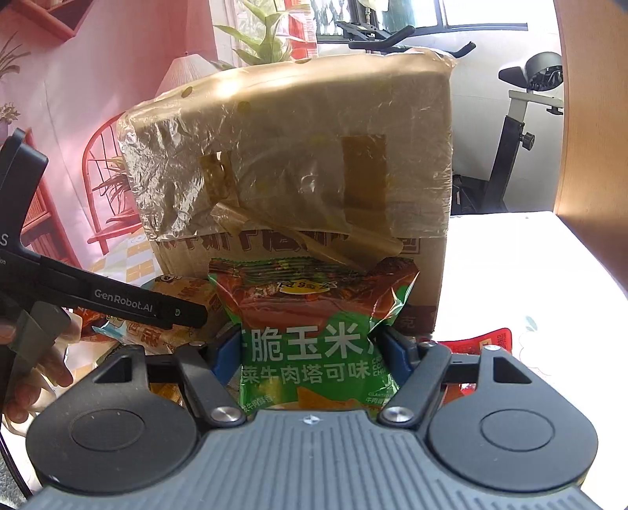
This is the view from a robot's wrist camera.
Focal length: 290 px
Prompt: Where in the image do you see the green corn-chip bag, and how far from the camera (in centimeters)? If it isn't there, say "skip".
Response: x=314, y=336, 11 cm

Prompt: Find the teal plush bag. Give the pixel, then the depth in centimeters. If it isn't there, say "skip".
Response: skip

